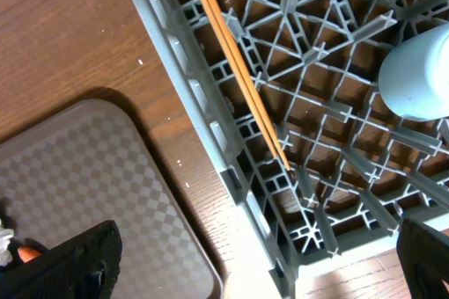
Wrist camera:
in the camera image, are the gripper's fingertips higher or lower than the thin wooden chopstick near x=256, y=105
lower
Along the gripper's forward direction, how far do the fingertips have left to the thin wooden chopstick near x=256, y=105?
approximately 20.5 cm
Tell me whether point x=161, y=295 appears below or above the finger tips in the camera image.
below
